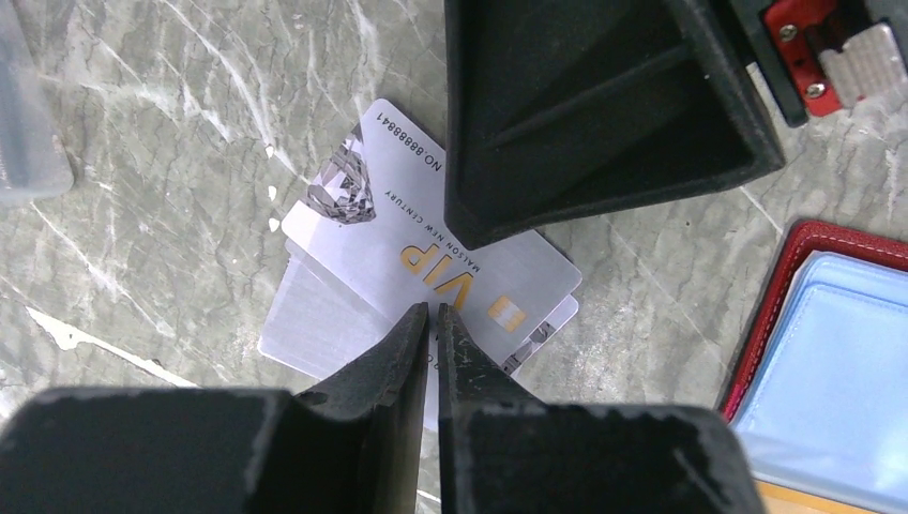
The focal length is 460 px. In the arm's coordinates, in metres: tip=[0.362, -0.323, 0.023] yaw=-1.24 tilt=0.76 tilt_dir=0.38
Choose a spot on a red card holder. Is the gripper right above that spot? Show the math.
Red card holder: at (815, 236)
Going straight down, the gripper lands at: (436, 307)
Gap right in the picture ≈ 0.121 m
Gap up in the picture ≈ 0.026 m
Picture right, in the arm's axes = (cos(yaw), sin(yaw)) = (cos(-1.24), sin(-1.24)) = (0.325, -0.946)
Picture up, in the arm's axes = (-sin(yaw), cos(yaw)) = (0.946, 0.325)
Move = gap right * picture right + gap up * picture up = 0.121 * (0.325, -0.946) + 0.026 * (0.946, 0.325) = (0.064, -0.106) m
Goal = tip + move = (0.362, -0.323) + (0.064, -0.106) = (0.426, -0.429) m
Distance to move = sqrt(0.064^2 + (-0.106)^2) = 0.124 m
Lined up (within 0.02 m)? 0.124 >= 0.02, so no
